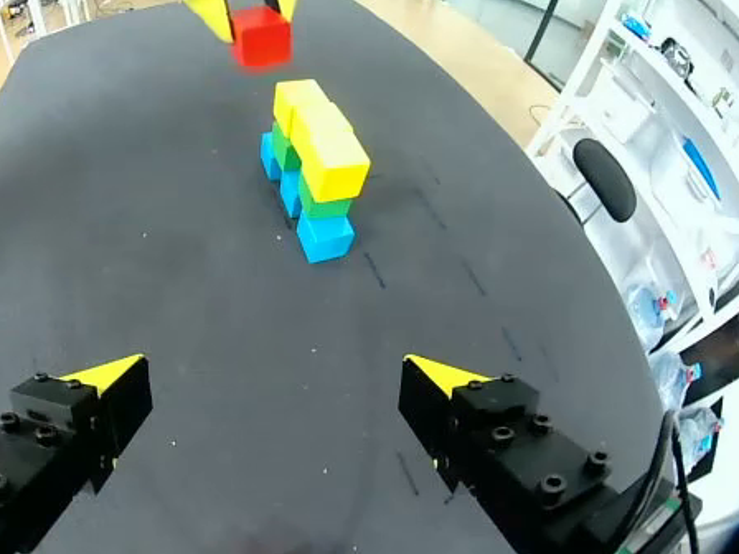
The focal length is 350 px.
Operator: is the spot at x=398, y=96 more distant from the lens than the spot at x=109, y=187
Robot: yes
Operator: Is it the spot at x=216, y=305 or the spot at x=225, y=192 that's farther from the camera?
Robot: The spot at x=225, y=192 is further.
Operator: What's the depth of the pyramid seen at x=324, y=185 in this frame?
Robot: Approximately 7.7 inches.
Operator: depth check: the spot at x=7, y=233 vs the spot at x=55, y=183, which is farther
Robot: The spot at x=55, y=183 is more distant.
Operator: Next, the distance between the spot at x=216, y=305 and the pyramid seen at x=324, y=185.
Robot: Around 4.2 inches, point to point.
Operator: Camera-to-spot at x=406, y=432 range?
Robot: 8.5 inches, roughly.
